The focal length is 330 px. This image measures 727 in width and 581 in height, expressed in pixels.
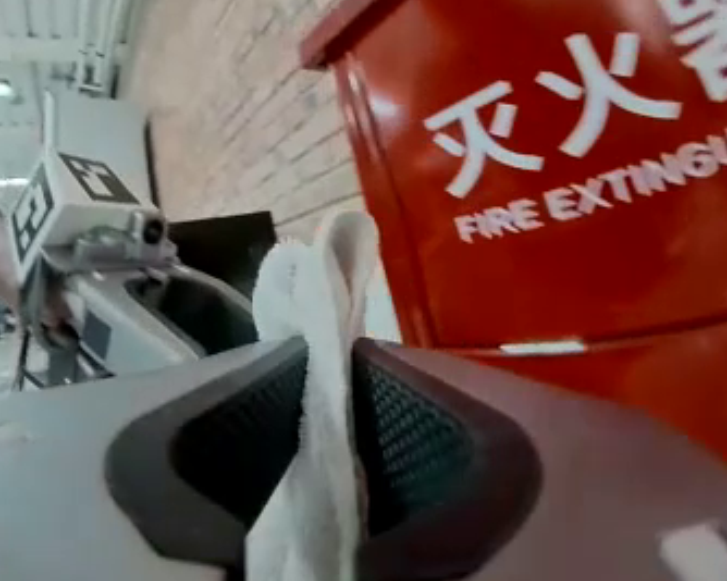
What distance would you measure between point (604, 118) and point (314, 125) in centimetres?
58.9

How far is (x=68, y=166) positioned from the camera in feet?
0.51

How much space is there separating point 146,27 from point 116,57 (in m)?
1.44

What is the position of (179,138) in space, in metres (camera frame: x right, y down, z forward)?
(-0.819, -0.630, 1.206)

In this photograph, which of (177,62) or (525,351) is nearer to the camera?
(525,351)

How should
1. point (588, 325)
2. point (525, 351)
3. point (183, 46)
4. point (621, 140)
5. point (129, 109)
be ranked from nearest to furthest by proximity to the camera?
point (621, 140) < point (588, 325) < point (525, 351) < point (183, 46) < point (129, 109)

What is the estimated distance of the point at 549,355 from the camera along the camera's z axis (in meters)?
0.15

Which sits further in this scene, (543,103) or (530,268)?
(530,268)

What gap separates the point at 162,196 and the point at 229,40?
118.7 cm

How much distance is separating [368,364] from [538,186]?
0.10 m

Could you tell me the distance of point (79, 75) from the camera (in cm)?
208.5

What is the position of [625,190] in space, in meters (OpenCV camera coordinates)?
(0.101, -0.031, 0.106)

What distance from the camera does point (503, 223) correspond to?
0.14 metres

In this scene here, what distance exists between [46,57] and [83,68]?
15.38 inches

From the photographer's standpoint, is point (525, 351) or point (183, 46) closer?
point (525, 351)

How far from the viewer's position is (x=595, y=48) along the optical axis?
0.09 metres

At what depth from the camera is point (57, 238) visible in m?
0.14

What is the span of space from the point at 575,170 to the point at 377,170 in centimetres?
10.9

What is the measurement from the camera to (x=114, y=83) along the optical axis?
2.51 metres

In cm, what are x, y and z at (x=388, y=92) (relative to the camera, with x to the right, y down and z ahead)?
(1.6, -11.0, 16.2)

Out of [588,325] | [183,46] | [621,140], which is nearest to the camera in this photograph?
[621,140]

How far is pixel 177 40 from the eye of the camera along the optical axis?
1032mm

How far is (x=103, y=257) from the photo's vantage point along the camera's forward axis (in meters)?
0.17
